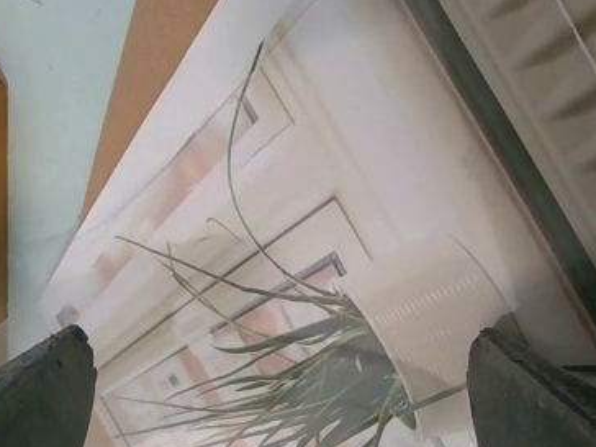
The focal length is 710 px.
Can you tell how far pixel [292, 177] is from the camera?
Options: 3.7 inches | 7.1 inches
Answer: 7.1 inches
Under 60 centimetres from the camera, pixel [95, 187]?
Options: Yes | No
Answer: Yes
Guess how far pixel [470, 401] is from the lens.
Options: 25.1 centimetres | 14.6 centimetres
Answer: 14.6 centimetres
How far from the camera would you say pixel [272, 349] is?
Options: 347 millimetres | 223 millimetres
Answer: 223 millimetres
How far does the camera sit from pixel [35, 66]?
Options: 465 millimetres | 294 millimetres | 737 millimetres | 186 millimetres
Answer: 294 millimetres
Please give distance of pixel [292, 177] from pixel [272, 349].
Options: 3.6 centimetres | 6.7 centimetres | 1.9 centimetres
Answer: 6.7 centimetres
